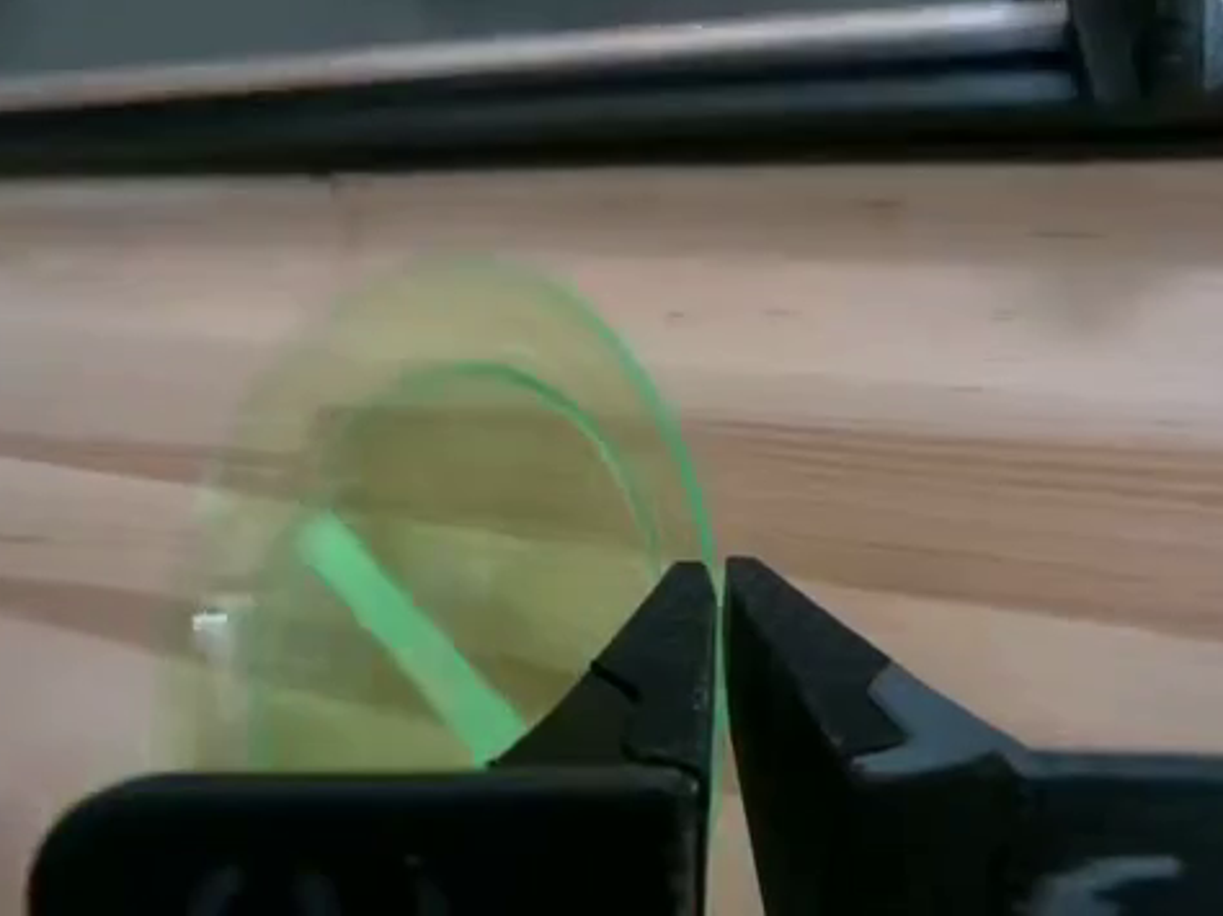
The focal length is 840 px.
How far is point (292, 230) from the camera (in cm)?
24.4
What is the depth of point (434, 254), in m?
0.23
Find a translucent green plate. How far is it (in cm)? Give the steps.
Position in the image: (455, 504)
Endpoints: (185, 737), (624, 346)
Size in the image = √((624 − 185)² + (737 − 346)²) = 588 px
True size ≈ 14.3 cm
Distance from the camera = focal length × true size ÷ size in the image = 840 × 14.3 ÷ 588 = 20.4 cm
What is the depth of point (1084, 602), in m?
0.15
